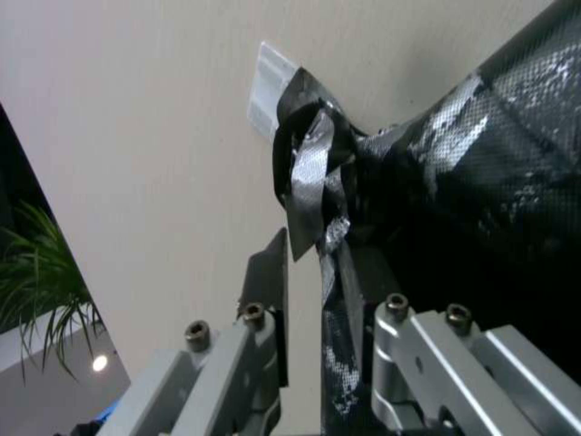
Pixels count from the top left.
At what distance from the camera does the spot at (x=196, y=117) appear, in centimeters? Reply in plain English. About 25.8 centimetres from the camera.
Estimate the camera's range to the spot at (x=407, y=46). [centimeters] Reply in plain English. 13.2 centimetres from the camera.
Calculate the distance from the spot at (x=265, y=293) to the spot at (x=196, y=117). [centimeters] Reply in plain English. Somewhere around 19.5 centimetres.
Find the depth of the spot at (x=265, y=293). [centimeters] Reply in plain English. The depth is 9.8 centimetres.
